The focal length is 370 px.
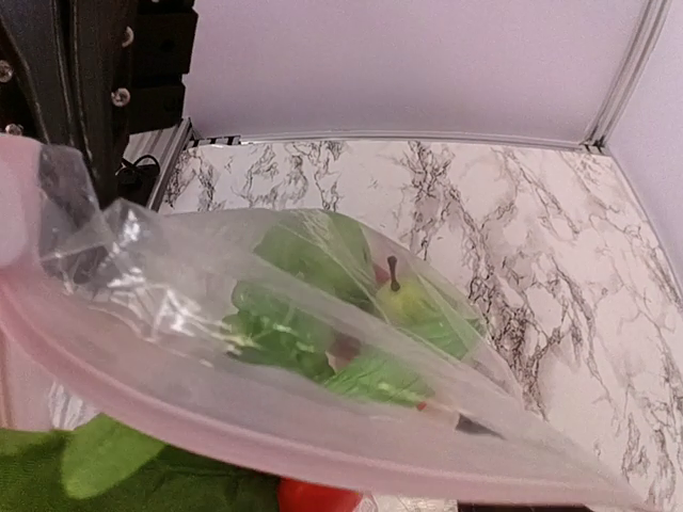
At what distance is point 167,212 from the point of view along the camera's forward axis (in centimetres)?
44.4

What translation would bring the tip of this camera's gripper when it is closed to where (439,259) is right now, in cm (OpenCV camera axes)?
(11.4, -4.4, 29.4)

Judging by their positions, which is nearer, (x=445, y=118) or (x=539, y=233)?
(x=539, y=233)

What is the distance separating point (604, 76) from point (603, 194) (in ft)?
0.708

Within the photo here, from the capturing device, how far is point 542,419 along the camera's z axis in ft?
0.929

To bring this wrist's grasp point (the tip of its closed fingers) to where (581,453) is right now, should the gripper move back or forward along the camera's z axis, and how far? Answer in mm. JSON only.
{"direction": "forward", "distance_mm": 165}

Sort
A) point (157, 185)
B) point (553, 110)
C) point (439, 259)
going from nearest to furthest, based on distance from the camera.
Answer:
1. point (439, 259)
2. point (157, 185)
3. point (553, 110)

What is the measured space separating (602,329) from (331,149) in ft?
1.357

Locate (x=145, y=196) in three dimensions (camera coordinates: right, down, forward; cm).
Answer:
(-25.1, -7.5, 44.8)

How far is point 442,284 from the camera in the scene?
0.379 m

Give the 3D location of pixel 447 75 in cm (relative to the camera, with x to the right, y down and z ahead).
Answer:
(17.2, -26.5, 48.8)

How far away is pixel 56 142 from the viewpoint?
0.054 metres

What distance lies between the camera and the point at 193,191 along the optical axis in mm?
462

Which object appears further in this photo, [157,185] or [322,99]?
[322,99]

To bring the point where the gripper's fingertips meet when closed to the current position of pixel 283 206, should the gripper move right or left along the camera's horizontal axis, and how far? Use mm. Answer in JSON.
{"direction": "left", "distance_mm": 61}

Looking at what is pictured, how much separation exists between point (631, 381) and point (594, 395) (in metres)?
0.058

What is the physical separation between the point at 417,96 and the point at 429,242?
0.848 feet

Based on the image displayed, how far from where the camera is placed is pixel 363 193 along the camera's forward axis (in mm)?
446

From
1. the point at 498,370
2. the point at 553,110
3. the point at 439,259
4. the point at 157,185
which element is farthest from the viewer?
the point at 553,110

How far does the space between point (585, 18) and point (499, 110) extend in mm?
216

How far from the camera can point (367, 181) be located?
0.456 meters

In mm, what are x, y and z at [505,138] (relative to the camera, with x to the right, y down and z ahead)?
(285, -189, 542)

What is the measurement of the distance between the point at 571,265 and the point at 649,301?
0.128m

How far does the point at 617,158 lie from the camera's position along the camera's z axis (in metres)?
0.495

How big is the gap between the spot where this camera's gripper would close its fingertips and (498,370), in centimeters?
27.7

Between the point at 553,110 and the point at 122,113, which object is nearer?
the point at 122,113

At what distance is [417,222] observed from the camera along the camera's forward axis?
0.417m
